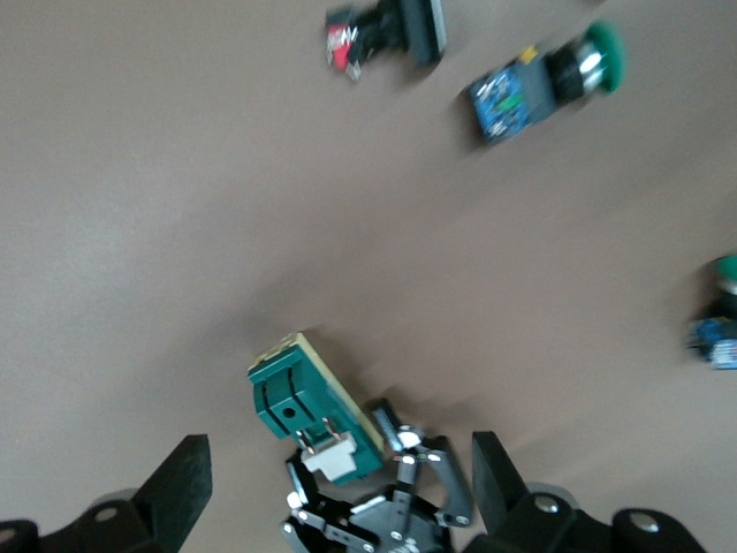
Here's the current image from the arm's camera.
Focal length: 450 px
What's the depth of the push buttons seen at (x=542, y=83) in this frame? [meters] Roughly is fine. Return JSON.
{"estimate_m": 0.24}
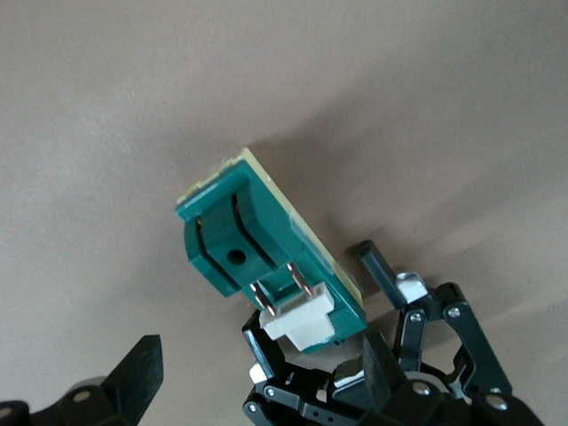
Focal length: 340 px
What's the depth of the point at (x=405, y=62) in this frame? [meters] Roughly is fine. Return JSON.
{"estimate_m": 0.16}
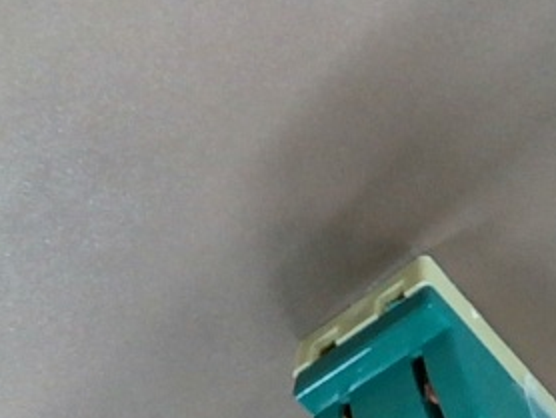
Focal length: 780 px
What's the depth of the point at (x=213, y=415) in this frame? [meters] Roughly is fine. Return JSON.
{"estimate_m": 0.22}
